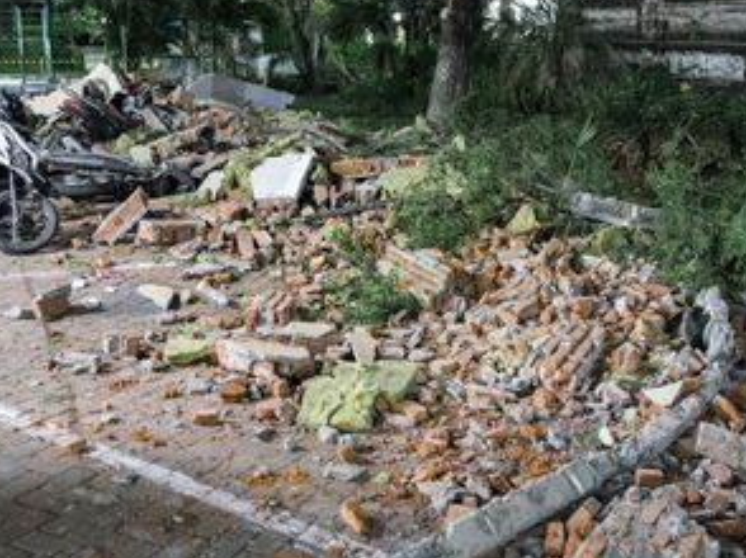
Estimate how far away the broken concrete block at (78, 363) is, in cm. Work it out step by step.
Edge pixels: (48, 361), (109, 364)
True size ≈ 33.2 cm
Size in the image = √((109 − 48)² + (364 − 361)²) = 61 px
Focal length ≈ 1000 px
Distance = focal length × true size ÷ size in the image = 1000 × 33.2 ÷ 61 = 544.3 cm
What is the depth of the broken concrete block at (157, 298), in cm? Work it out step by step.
Edge pixels: (136, 291), (180, 297)
True size ≈ 30.2 cm
Size in the image = √((180 − 136)² + (297 − 291)²) = 44 px
Distance = focal length × true size ÷ size in the image = 1000 × 30.2 ÷ 44 = 686.4 cm
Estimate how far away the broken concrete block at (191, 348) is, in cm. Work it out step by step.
Edge pixels: (161, 350), (213, 350)
True size ≈ 28.6 cm
Size in the image = 213 − 161 = 52 px
Distance = focal length × true size ÷ size in the image = 1000 × 28.6 ÷ 52 = 550.0 cm
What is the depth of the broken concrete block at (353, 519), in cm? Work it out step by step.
Edge pixels: (344, 499), (366, 536)
True size ≈ 16.5 cm
Size in the image = √((366 − 344)² + (536 − 499)²) = 43 px
Distance = focal length × true size ÷ size in the image = 1000 × 16.5 ÷ 43 = 383.7 cm
